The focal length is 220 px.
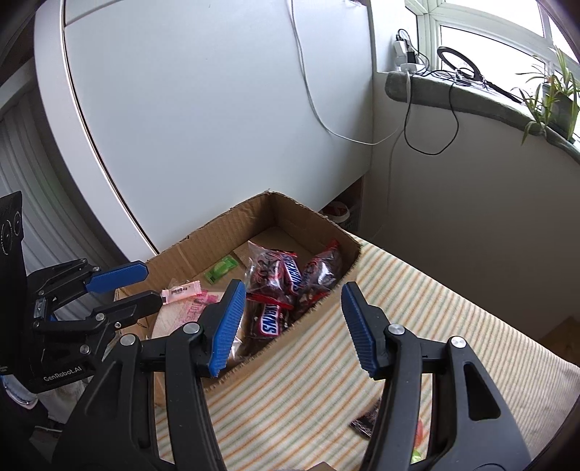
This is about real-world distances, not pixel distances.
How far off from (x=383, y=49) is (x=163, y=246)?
2.321 ft

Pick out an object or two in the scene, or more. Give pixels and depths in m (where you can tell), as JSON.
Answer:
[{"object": "open cardboard box", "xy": [218, 232], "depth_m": 0.288}, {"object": "small pink candy", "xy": [181, 290], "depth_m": 0.229}, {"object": "green packet", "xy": [221, 268], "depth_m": 0.288}, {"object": "dark wrapper", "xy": [364, 422]}]

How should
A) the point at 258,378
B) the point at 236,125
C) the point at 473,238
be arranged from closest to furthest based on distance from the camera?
the point at 258,378 → the point at 236,125 → the point at 473,238

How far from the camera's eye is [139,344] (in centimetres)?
6.3

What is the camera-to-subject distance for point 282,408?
16.1 cm

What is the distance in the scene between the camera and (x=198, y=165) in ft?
0.933

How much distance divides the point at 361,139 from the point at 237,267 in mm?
476

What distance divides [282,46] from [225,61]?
0.361 ft

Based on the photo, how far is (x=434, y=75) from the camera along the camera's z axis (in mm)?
403

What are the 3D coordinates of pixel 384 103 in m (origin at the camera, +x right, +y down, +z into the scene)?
(0.249, -0.338, 0.495)

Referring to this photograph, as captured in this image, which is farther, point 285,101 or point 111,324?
point 285,101

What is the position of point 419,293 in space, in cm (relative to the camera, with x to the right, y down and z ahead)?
(15.4, 7.7, 22.8)

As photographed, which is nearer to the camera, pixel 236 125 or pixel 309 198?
pixel 236 125

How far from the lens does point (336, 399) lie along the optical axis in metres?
0.163

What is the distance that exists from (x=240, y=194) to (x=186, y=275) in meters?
0.159

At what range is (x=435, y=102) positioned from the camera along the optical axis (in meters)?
0.392

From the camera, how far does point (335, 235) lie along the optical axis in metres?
0.245

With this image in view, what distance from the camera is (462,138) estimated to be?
387mm
